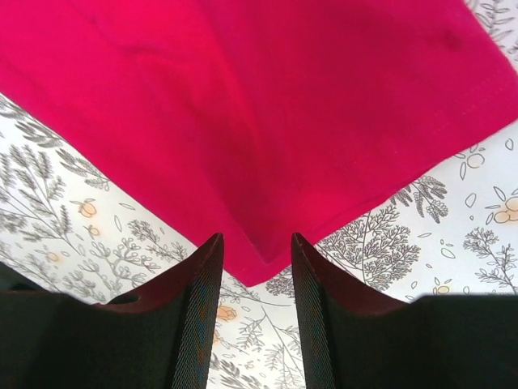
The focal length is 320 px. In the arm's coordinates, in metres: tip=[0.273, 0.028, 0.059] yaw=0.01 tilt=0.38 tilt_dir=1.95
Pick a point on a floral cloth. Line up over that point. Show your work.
Floral cloth: at (443, 238)
Going straight down, the gripper lands at: (268, 192)
Offset right in the picture ≈ 0.107 m
Offset up in the picture ≈ -0.025 m
Picture right, in the arm's axes = (cos(yaw), sin(yaw)) = (cos(0.01), sin(0.01)) = (1.000, 0.010)
Picture up, in the arm's axes = (-sin(yaw), cos(yaw)) = (-0.010, 1.000)
Move = offset right · picture right + offset up · picture up = 0.107 · (1.000, 0.010) + (-0.025) · (-0.010, 1.000) = (0.107, -0.024) m
New position = tip + move = (0.273, 0.028) + (0.107, -0.024) = (0.380, 0.004) m
Distance to move = √(0.107² + (-0.024)²) = 0.110 m
Lined up to begin with (within 0.02 m)? 0.110 ≥ 0.02, so no
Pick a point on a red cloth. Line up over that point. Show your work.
Red cloth: at (256, 121)
Going straight down, the gripper lands at: (268, 192)
Offset right in the picture ≈ -0.007 m
Offset up in the picture ≈ 0.043 m
Picture right, in the arm's axes = (cos(yaw), sin(yaw)) = (cos(0.01), sin(0.01)) = (1.000, 0.010)
Picture up, in the arm's axes = (-sin(yaw), cos(yaw)) = (-0.010, 1.000)
Move = offset right · picture right + offset up · picture up = -0.007 · (1.000, 0.010) + 0.043 · (-0.010, 1.000) = (-0.007, 0.043) m
New position = tip + move = (0.273, 0.028) + (-0.007, 0.043) = (0.266, 0.071) m
Distance to move = √((-0.007)² + 0.043²) = 0.044 m
Lined up to begin with (within 0.02 m)? 0.044 ≥ 0.02, so no
